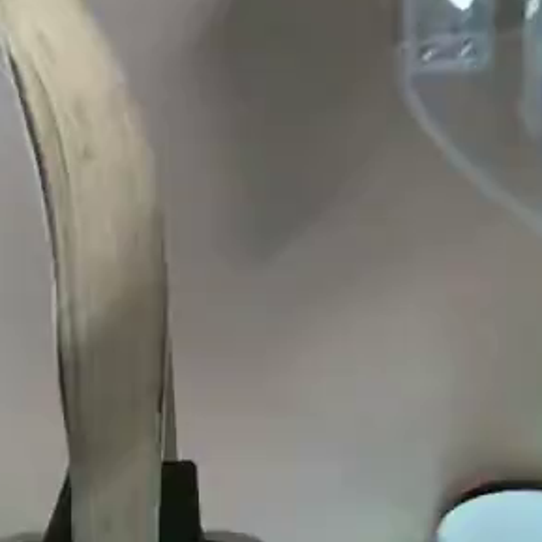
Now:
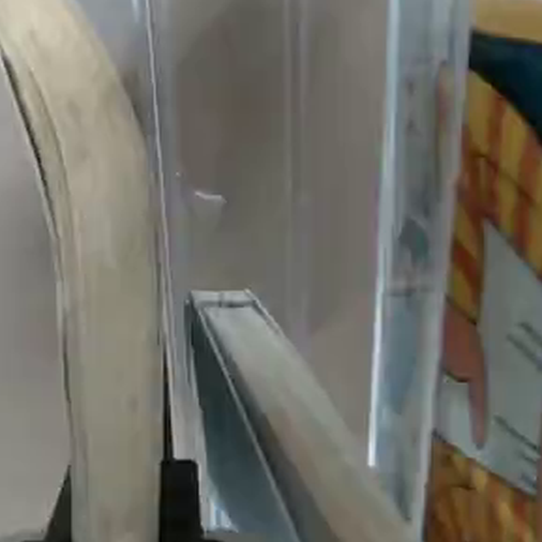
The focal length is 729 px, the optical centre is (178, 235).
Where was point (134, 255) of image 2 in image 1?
moved
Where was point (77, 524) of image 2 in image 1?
on the gripper
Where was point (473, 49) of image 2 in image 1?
moved
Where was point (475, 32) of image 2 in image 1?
moved
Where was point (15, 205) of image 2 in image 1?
out of view
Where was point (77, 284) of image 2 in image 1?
moved
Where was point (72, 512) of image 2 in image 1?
on the gripper
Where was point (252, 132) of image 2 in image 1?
out of view
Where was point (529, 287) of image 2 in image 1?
out of view
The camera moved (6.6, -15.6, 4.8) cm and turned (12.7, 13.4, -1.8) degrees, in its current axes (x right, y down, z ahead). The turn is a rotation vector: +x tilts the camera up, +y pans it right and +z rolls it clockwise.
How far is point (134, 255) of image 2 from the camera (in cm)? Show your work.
Match in image 1: it moved, so can't triangulate
Depth ≈ 11.9 cm
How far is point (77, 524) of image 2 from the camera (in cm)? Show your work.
Match in image 1: it moves with the camera, so can't triangulate
Depth ≈ 11.8 cm
